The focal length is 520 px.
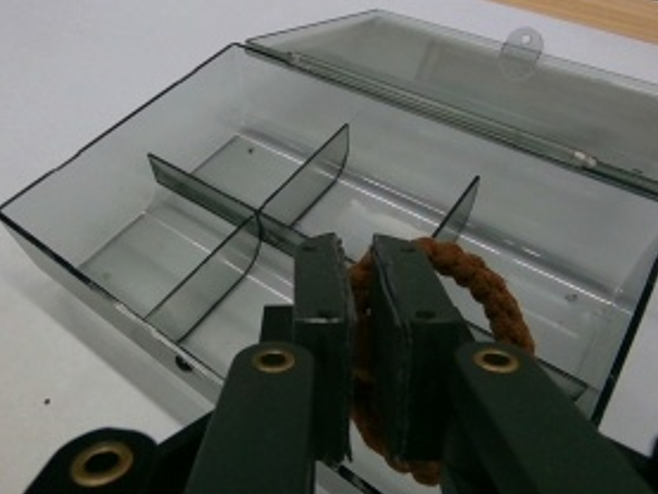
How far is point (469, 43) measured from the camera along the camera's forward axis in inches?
11.41

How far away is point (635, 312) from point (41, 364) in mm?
187

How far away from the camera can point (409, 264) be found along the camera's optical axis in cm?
9.2

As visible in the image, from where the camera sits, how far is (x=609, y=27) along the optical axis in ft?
1.090

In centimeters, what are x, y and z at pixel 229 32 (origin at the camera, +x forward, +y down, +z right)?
(31.6, -13.3, -6.2)

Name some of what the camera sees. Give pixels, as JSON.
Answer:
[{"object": "brown braided hair tie", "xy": [473, 283]}, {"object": "clear smoky plastic organiser box", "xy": [103, 212]}]

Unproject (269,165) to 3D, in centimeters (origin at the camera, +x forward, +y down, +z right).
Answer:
(23.7, -3.8, -2.8)

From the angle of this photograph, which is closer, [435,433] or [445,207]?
[435,433]

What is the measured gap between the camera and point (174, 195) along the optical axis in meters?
0.223

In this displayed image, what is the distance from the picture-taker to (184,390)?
0.559 feet

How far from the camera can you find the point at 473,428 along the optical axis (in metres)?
0.064

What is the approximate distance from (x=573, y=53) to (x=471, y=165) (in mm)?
141

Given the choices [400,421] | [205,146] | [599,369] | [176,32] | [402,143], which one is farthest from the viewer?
[176,32]

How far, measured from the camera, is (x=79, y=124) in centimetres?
26.5

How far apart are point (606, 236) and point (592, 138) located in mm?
78

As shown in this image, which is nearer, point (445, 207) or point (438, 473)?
point (438, 473)

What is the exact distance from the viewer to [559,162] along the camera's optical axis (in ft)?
0.564

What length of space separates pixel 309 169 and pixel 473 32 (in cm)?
16.4
